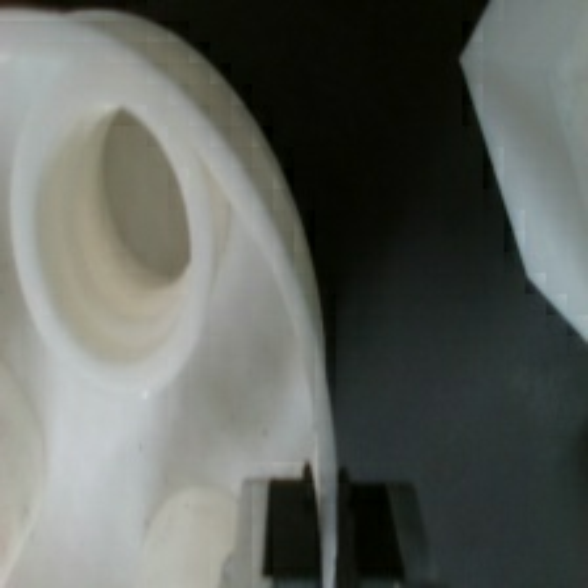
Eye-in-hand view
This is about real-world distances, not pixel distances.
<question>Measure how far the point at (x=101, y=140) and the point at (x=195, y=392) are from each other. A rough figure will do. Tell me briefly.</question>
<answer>That's roughly 4 centimetres.</answer>
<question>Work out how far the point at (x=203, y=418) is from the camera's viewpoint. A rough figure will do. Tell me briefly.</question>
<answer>Its depth is about 11 centimetres.</answer>
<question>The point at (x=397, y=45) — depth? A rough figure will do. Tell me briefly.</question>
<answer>It's roughly 9 centimetres from the lens.</answer>
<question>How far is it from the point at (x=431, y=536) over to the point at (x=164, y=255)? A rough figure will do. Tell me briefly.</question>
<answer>Straight line: 8 centimetres.</answer>
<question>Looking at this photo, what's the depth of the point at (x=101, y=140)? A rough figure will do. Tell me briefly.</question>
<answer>Maybe 10 centimetres.</answer>
